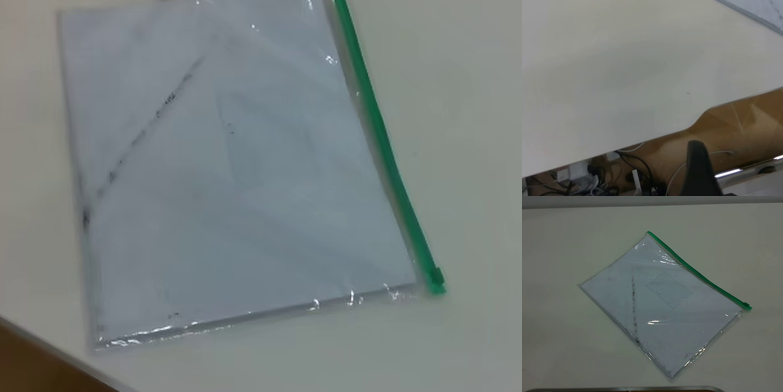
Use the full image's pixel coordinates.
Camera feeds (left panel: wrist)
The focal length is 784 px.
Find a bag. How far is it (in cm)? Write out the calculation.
Location: (228, 166)
Endpoints: (73, 171), (383, 121)
Size in the image = sqrt((383 - 73)**2 + (171 - 121)**2) = 314 px
Actual size ~ 23.8 cm
Distance = focal length * actual size / size in the image = 784 * 23.8 / 314 = 59.4 cm
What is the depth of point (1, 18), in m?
0.656
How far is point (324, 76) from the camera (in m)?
0.644
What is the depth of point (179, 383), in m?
0.496
